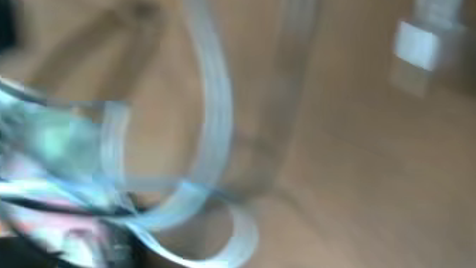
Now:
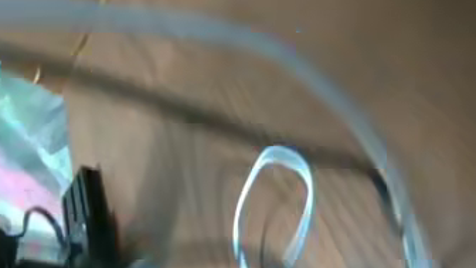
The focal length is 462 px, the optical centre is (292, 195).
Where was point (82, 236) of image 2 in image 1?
[124, 258]
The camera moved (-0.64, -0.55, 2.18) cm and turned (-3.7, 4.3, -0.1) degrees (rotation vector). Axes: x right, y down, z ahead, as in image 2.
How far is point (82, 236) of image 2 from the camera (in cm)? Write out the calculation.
In image 1: (124, 258)
Lens distortion: small
Without the rotation = (124, 258) rotated by (3.7, -4.3, 0.1) degrees = (85, 229)
Shift in y = 229 − 236 = -7 px, too small to triangulate
Depth by eye ≈ 47.7 cm
